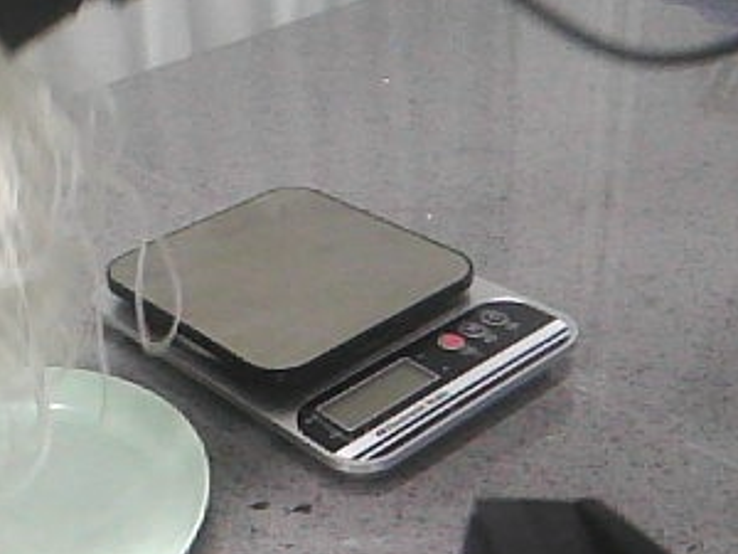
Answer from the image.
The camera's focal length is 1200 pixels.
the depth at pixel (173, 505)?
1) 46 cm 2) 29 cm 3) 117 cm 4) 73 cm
1) 46 cm

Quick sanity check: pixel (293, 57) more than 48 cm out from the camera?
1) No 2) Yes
2) Yes

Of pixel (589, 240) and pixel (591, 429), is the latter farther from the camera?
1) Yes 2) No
2) No

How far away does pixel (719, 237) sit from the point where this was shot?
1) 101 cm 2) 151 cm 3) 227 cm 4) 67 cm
4) 67 cm

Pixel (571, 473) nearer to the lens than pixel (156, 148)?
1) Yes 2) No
1) Yes

